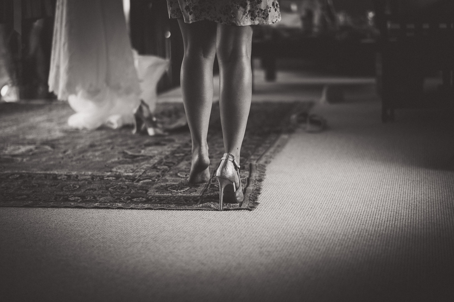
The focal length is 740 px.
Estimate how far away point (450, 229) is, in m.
2.347
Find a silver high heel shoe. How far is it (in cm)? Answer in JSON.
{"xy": [228, 181], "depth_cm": 256.9}
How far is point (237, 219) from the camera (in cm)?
247.7
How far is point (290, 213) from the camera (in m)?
2.525
